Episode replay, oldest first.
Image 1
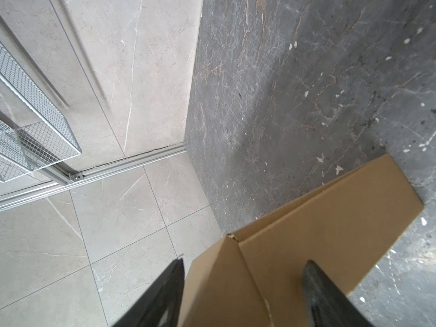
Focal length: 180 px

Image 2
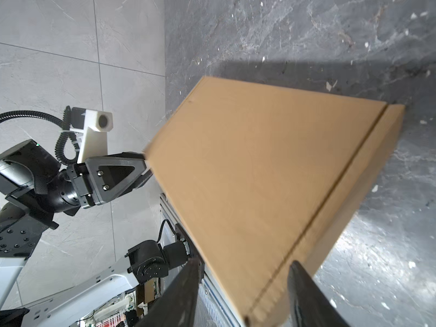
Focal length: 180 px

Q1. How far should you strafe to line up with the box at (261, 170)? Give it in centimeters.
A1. right 1.4

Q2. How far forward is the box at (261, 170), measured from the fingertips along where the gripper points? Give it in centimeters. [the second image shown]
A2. 9.0

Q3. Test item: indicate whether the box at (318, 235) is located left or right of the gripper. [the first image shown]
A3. right

